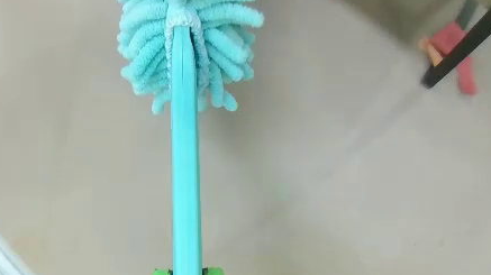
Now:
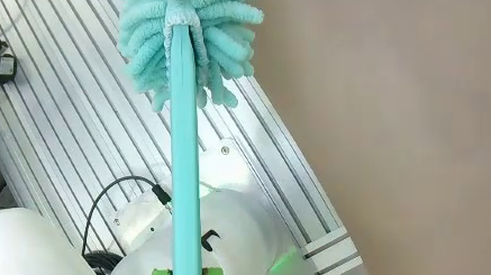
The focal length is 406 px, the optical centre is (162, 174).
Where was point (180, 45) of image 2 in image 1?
moved
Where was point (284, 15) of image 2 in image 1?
out of view
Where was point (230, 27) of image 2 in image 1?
moved
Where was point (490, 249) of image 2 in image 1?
out of view
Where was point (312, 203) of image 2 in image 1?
out of view
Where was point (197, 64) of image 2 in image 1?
moved
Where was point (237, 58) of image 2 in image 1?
moved
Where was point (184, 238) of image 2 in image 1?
moved
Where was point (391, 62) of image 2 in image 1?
out of view
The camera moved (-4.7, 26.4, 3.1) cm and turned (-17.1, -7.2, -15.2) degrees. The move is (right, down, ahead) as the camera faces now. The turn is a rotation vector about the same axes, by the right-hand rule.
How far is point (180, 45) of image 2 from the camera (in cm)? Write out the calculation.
Match in image 1: it moved, so can't triangulate
Estimated depth ≈ 14.1 cm
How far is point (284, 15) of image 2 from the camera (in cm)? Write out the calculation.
Match in image 1: out of view, so can't triangulate
Estimated depth ≈ 35.6 cm
